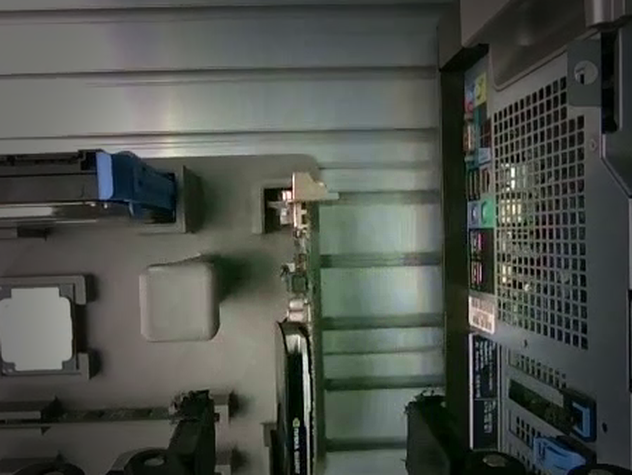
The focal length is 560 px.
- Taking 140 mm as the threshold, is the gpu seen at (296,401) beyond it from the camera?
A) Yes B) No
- A) Yes
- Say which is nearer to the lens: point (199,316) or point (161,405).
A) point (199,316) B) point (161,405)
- A) point (199,316)
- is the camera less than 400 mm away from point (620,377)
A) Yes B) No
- A) Yes
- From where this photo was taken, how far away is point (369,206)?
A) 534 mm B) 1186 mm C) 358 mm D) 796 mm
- C) 358 mm
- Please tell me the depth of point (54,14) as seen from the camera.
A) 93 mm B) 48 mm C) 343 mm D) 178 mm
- C) 343 mm
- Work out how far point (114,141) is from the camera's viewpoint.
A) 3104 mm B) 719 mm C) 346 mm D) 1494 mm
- C) 346 mm
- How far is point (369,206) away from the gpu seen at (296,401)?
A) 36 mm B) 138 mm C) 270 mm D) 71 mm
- B) 138 mm
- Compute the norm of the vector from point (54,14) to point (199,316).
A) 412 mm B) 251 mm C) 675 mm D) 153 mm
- B) 251 mm
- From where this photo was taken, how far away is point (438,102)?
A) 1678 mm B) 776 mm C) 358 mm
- C) 358 mm
